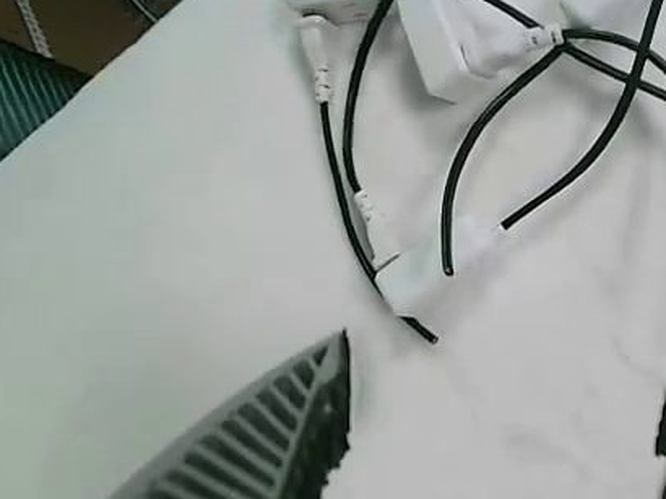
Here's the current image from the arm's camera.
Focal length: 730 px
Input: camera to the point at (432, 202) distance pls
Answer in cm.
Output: The depth is 32.7 cm.
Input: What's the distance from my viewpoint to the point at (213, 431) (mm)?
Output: Roughly 105 mm.
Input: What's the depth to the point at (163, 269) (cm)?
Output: 38.8 cm or so.
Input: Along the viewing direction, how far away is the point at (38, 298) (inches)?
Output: The camera is 16.6 in from the point at (38, 298).
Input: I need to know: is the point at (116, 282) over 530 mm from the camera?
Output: No
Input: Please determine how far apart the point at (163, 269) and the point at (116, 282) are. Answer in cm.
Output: ~3.0 cm
